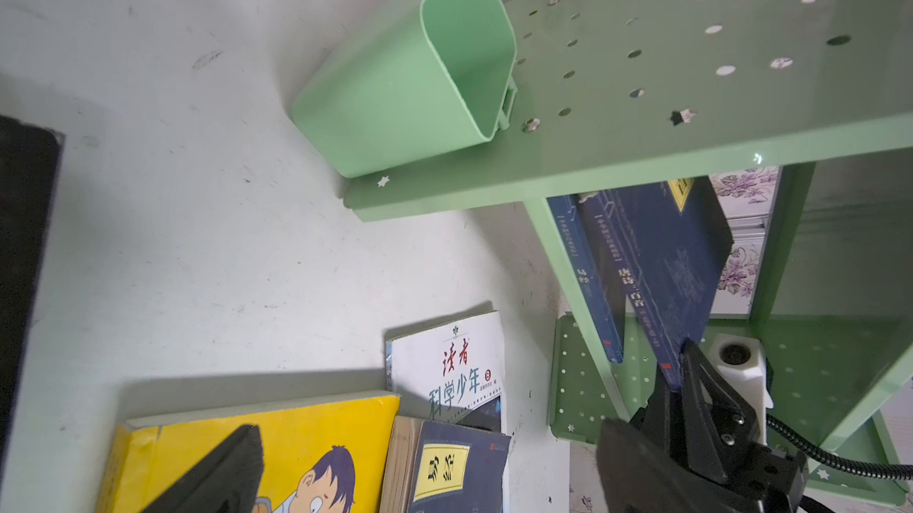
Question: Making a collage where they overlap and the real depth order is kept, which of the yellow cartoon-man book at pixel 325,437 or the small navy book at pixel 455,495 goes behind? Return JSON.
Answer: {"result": "the small navy book"}

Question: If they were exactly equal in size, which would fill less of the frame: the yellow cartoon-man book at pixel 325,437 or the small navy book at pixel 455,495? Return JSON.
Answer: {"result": "the small navy book"}

